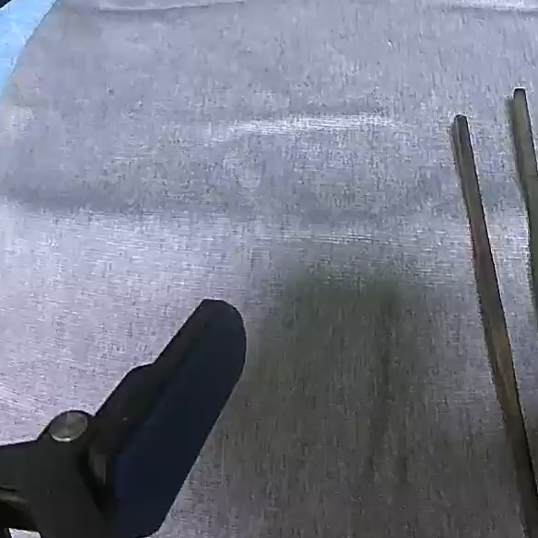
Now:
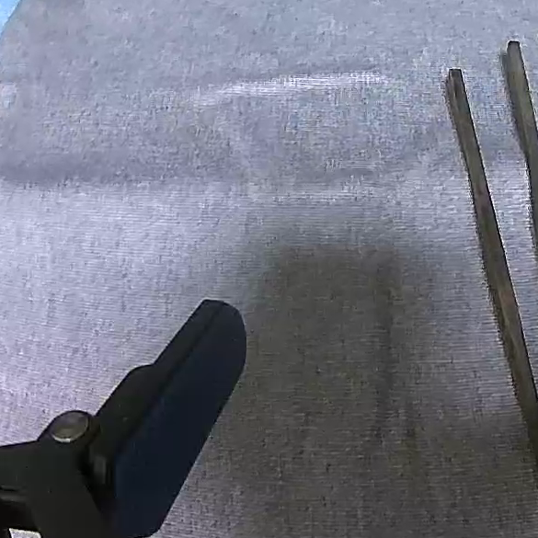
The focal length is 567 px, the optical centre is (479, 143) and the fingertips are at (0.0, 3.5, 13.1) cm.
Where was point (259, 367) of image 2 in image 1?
[261, 394]
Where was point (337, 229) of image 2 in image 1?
[340, 269]
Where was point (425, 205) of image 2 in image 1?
[426, 249]
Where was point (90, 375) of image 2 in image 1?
[97, 395]
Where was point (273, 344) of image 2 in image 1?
[275, 373]
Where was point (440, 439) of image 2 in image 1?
[430, 473]
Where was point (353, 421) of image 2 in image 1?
[348, 453]
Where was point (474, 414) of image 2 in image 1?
[465, 451]
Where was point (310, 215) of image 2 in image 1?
[315, 254]
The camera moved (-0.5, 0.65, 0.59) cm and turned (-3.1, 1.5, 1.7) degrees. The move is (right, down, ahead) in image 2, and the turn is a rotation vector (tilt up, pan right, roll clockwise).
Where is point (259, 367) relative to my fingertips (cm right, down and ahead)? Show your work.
Match in image 1: (261, 394)
Lens distortion: too large to triangulate
Depth ~ 17.1 cm
Right of the camera ~ -7.4 cm
Down from the camera ~ 7.6 cm
From the fingertips = (right, down, depth) - fingertips = (-7.4, 7.6, 17.1) - (0.0, 3.5, 13.1) = (-7.4, 4.1, 4.0) cm
Would closing now pinch that exact spot? no
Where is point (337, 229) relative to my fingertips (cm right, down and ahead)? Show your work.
Match in image 1: (340, 269)
Lens distortion: too large to triangulate
Depth ~ 21.1 cm
Right of the camera ~ -5.4 cm
Down from the camera ~ 3.3 cm
From the fingertips = (right, down, depth) - fingertips = (-5.4, 3.3, 21.1) - (0.0, 3.5, 13.1) = (-5.4, -0.2, 8.0) cm
Would closing now pinch that exact spot? no
